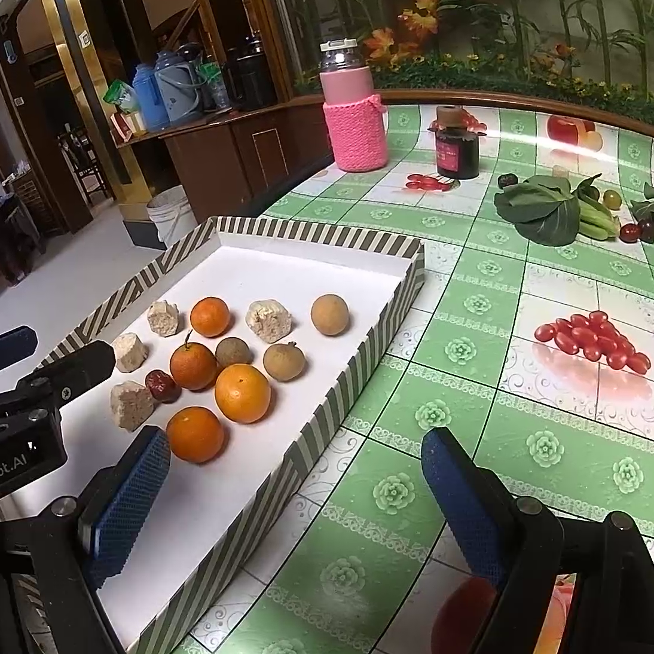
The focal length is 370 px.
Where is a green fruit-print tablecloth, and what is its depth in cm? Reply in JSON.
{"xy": [553, 398], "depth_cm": 17.5}
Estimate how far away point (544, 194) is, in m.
0.287
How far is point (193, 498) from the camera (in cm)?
18.3
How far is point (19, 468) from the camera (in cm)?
8.6
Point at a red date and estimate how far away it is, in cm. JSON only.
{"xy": [163, 386], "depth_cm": 23.4}
